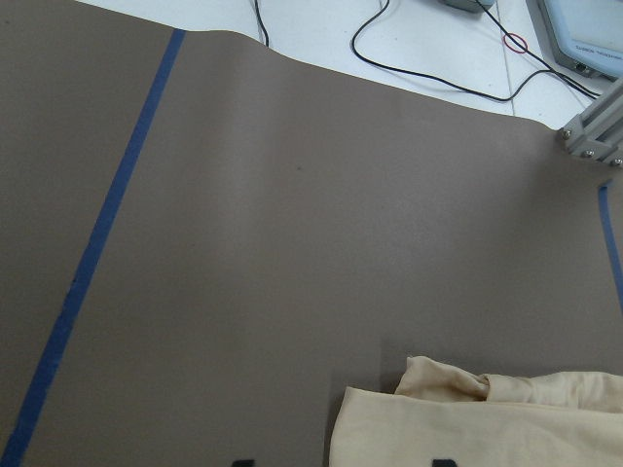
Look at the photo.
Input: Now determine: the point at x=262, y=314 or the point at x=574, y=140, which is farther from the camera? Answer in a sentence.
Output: That's the point at x=574, y=140.
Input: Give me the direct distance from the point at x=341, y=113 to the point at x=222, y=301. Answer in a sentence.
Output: I get 19.5 cm.
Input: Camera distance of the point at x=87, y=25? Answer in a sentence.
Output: That's 36.4 cm.
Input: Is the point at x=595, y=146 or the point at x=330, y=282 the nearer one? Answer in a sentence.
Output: The point at x=330, y=282 is closer.
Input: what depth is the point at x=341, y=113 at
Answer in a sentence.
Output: I'd say 38.7 cm.
